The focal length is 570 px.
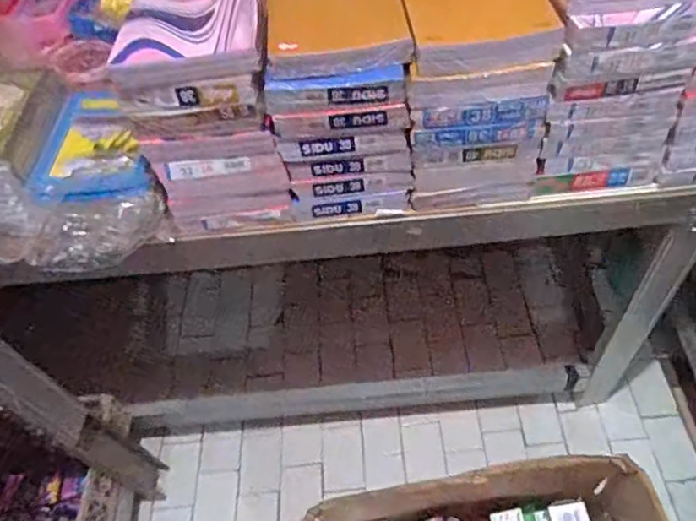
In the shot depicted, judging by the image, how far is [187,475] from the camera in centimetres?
141.5

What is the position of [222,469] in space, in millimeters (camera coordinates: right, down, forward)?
(-296, 496, 1413)

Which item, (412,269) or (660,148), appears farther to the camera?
(412,269)

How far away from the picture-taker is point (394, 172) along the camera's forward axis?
750mm

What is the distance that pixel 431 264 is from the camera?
1.628 m

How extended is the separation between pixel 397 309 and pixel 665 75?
104.5 cm

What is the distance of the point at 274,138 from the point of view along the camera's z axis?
0.707 m

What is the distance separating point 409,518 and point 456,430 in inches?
29.43

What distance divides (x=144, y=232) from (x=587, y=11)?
604mm

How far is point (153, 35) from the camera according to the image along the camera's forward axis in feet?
2.110

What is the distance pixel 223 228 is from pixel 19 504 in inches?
31.63

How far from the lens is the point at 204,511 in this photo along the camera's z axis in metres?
1.354

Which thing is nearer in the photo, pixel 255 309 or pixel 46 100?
pixel 46 100

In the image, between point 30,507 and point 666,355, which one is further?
point 666,355

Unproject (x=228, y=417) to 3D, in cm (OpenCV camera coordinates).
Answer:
(-29.9, 39.5, 148.8)

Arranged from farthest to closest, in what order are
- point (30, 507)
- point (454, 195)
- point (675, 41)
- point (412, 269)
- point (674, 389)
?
point (412, 269)
point (674, 389)
point (30, 507)
point (454, 195)
point (675, 41)

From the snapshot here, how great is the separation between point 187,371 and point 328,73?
3.818 feet

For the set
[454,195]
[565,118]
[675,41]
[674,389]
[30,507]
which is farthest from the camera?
[674,389]

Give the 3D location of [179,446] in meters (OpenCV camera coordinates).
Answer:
(-0.410, 0.453, 1.455)

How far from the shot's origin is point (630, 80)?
642 millimetres

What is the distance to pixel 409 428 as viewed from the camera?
4.687 ft

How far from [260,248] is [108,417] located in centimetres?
55.4

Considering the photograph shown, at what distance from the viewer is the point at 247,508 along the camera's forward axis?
1.342 meters
